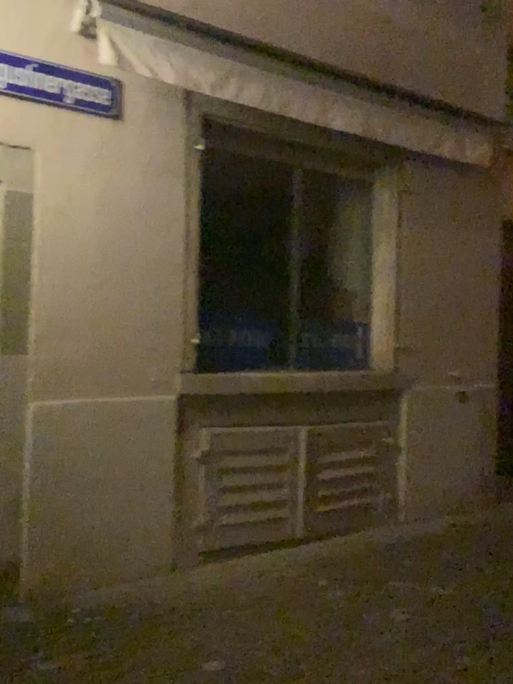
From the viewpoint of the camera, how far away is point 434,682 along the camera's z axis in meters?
3.95

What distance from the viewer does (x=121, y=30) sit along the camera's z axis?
4817 millimetres

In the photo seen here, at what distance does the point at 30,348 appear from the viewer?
4.74m

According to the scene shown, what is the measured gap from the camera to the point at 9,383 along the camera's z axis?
15.3 ft

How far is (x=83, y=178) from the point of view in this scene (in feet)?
16.0

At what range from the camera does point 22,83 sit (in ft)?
15.1

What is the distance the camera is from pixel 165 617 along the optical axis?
448 centimetres
